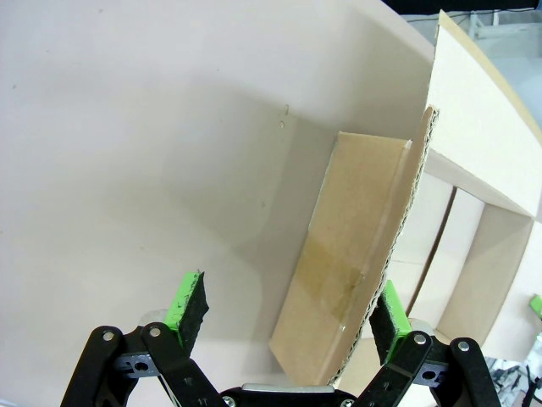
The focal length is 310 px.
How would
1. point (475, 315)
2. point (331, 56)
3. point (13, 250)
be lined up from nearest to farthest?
1. point (13, 250)
2. point (331, 56)
3. point (475, 315)

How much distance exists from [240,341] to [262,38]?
1.029ft

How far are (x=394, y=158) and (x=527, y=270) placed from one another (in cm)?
37.8

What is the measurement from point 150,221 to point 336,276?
0.171m

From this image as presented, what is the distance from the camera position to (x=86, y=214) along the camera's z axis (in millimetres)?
233

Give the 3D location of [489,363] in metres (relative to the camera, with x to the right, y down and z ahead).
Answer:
(1.118, 0.796, 1.148)

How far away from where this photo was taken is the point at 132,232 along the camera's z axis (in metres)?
0.252

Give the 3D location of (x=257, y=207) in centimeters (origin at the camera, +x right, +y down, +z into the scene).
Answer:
(-1.3, -0.1, 29.1)

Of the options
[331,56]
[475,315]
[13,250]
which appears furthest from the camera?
[475,315]

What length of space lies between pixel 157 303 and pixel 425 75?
0.406 metres

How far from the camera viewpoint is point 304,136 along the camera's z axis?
11.45 inches

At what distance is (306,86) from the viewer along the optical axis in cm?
27.8

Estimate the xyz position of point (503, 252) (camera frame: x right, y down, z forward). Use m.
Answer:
(0.378, 0.072, 0.396)

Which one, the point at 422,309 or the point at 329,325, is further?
the point at 422,309

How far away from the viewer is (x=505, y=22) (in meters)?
1.234

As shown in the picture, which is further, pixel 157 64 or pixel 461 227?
pixel 461 227

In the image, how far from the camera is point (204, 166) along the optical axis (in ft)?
0.862

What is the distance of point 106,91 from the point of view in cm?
21.4

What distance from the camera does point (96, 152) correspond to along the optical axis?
8.81 inches

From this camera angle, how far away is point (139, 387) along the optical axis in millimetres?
290

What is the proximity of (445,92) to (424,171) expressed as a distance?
0.533 feet

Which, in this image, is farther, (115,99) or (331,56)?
(331,56)

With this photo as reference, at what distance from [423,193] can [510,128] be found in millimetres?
146
